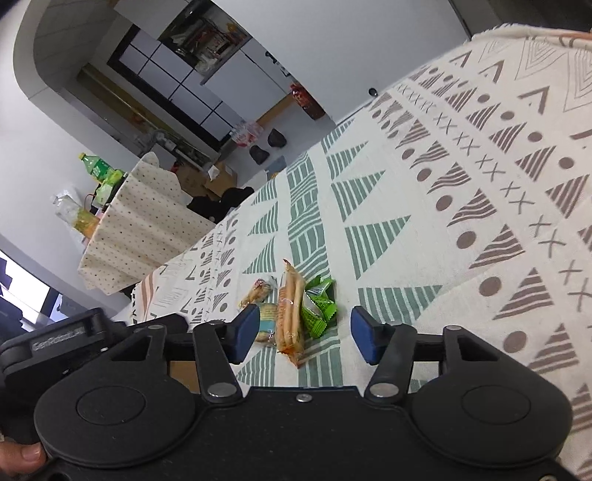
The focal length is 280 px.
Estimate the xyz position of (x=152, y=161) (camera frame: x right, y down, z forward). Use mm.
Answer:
(-593, -321, 935)

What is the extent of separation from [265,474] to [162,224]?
969 mm

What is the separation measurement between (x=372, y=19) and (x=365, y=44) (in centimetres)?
14.2

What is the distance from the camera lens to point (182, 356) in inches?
3.32

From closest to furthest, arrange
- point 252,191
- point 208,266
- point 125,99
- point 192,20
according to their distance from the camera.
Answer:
point 208,266 < point 252,191 < point 192,20 < point 125,99

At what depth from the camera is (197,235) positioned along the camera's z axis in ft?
3.082

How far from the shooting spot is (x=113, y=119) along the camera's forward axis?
2445 millimetres

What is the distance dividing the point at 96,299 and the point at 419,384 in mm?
1908

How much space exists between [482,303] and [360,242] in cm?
14.4

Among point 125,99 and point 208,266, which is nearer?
point 208,266

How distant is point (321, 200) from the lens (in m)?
0.374

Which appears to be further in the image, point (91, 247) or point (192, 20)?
point (192, 20)

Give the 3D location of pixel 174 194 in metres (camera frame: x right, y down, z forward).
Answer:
(-0.487, -0.186, 0.956)

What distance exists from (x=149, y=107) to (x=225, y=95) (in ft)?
3.963

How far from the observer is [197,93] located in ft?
8.733

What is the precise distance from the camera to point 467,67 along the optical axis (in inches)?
11.07

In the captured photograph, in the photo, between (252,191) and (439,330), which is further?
(252,191)

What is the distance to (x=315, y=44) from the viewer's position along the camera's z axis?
1050 millimetres

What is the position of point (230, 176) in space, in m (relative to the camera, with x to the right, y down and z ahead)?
(-0.571, -0.529, 2.077)

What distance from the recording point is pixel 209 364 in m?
0.067

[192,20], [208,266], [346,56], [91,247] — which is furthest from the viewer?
[192,20]

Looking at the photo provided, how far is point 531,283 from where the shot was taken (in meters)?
0.142

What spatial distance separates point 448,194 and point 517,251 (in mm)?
91
